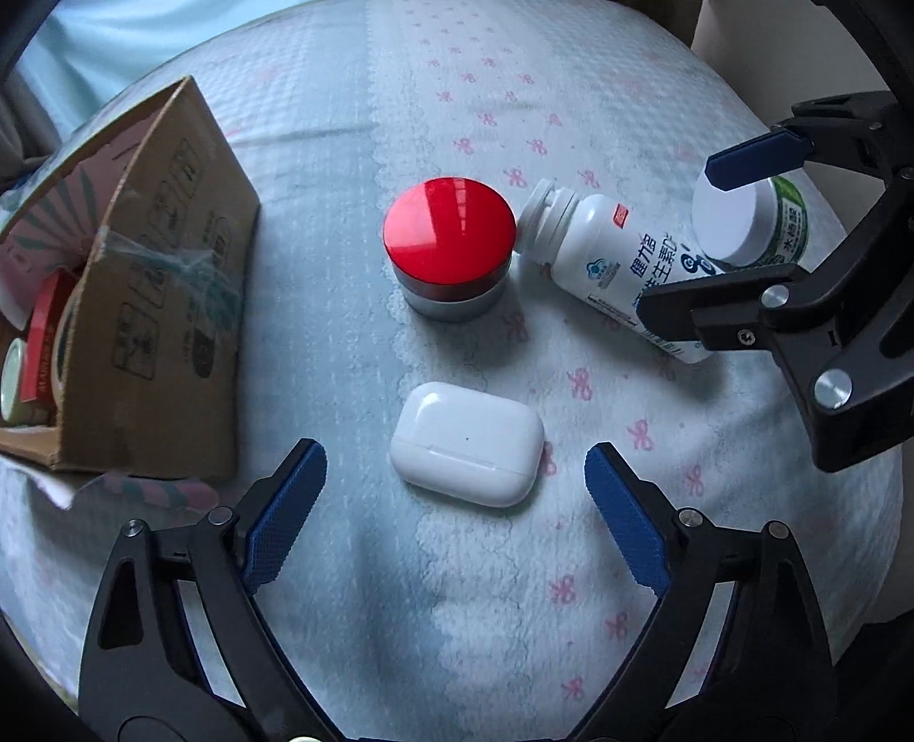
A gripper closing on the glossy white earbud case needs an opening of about 2in.
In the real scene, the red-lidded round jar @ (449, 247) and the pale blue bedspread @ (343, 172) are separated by 4in, point to point.
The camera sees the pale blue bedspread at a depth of 7in.
